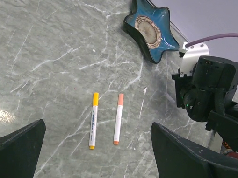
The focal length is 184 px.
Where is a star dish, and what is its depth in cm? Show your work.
Location: (166, 37)
Edges: (132, 0), (170, 51)
Span in the image = √((170 - 132)² + (51 - 0)²) = 64 px
Actual span ≈ 18.3 cm
Depth = focal length × actual span / span in the image = 184 × 18.3 / 64 = 52.6 cm
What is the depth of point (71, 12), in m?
0.423
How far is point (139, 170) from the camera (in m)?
0.441
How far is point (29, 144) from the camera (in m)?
0.119
